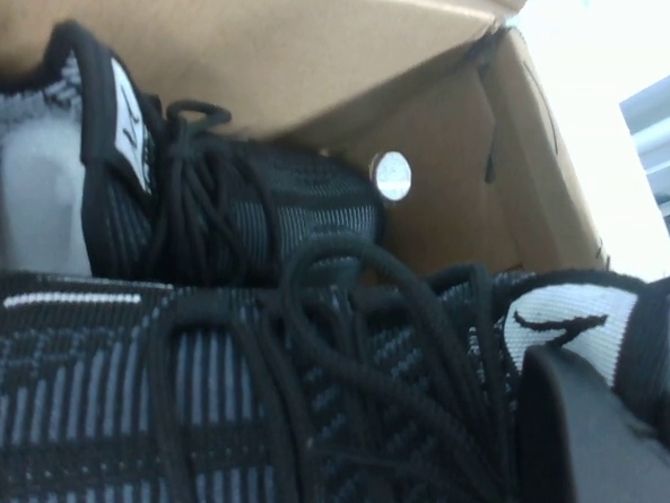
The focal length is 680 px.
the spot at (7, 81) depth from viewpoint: 18.6 cm
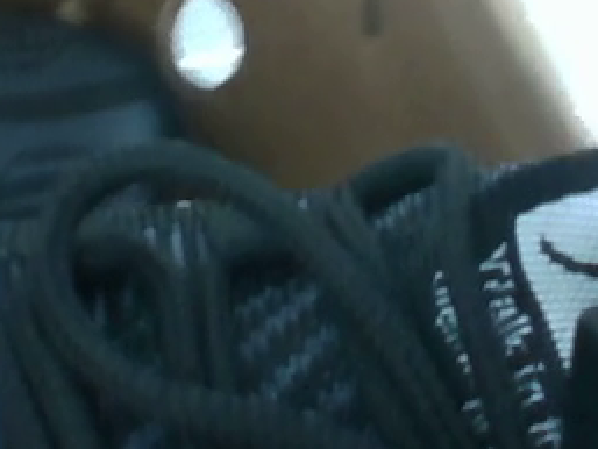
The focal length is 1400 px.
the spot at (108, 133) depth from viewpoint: 29.8 cm
